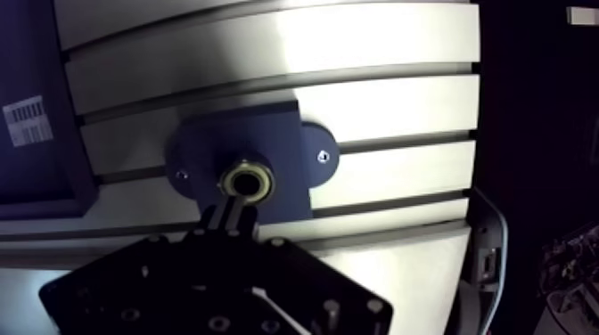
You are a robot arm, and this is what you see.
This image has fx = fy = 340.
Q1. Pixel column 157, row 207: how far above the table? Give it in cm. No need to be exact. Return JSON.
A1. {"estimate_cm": 0}

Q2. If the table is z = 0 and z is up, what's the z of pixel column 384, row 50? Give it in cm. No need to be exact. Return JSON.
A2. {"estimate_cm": 0}

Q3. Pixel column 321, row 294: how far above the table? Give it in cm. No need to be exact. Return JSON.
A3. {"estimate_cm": 14}

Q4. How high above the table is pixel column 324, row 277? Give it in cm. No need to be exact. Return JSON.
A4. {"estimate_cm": 13}

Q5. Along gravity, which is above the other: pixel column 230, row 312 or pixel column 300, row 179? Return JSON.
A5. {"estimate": "pixel column 230, row 312"}

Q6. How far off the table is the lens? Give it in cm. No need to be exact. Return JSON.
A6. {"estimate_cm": 21}

